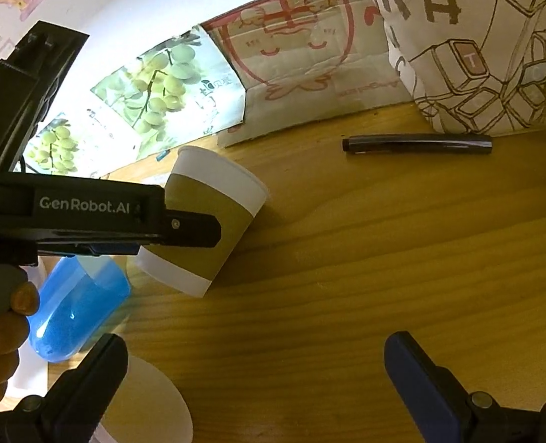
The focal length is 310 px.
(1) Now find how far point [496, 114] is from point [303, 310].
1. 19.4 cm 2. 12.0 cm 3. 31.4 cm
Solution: 1.
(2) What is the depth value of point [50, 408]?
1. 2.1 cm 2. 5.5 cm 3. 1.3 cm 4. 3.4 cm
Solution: 2.
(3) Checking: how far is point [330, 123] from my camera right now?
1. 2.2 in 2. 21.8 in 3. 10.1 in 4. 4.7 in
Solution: 3.
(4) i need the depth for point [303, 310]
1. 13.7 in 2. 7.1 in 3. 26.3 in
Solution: 2.
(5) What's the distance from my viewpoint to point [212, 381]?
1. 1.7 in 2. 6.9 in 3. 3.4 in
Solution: 2.
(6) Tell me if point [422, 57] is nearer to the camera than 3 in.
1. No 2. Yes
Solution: 1.
